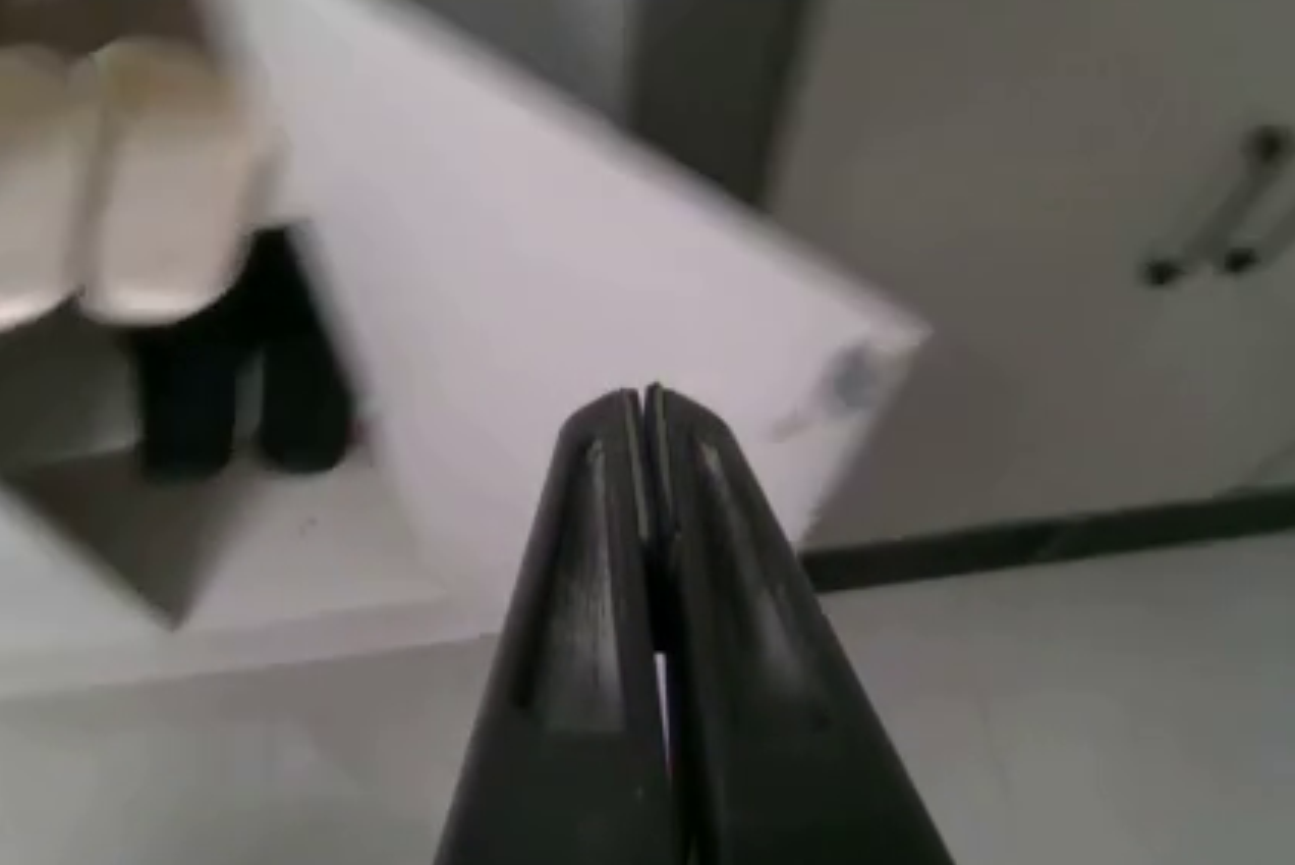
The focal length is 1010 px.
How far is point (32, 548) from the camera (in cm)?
73.1
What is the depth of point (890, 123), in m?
0.465
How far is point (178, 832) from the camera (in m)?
1.049
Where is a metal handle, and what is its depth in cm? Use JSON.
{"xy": [1272, 142], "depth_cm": 50.6}
